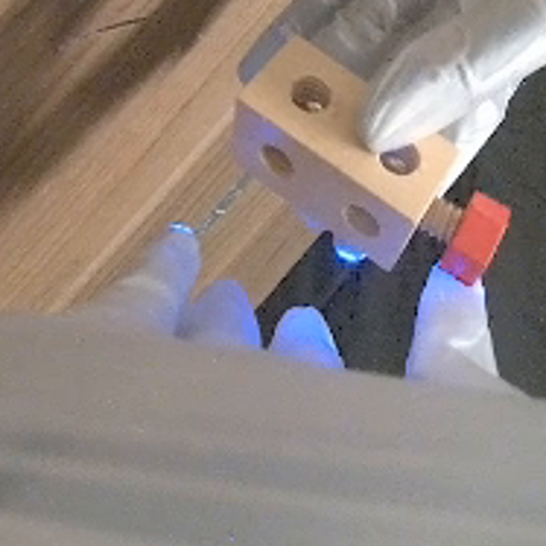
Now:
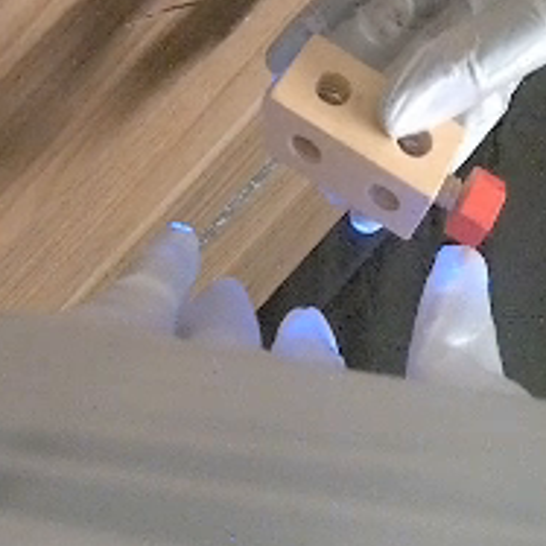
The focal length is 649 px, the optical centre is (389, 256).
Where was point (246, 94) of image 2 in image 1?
[206, 117]
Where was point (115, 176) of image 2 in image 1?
[58, 212]
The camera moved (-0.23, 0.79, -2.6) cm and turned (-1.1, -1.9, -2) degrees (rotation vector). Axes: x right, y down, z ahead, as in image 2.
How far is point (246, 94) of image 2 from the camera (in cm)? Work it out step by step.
Same point in image 1: (206, 117)
Lens distortion: small, but non-square pixels can throw off triangulation
Estimated depth ≈ 37.3 cm
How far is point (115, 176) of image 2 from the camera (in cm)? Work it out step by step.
Same point in image 1: (58, 212)
Lens distortion: small, but non-square pixels can throw off triangulation
Estimated depth ≈ 32.3 cm
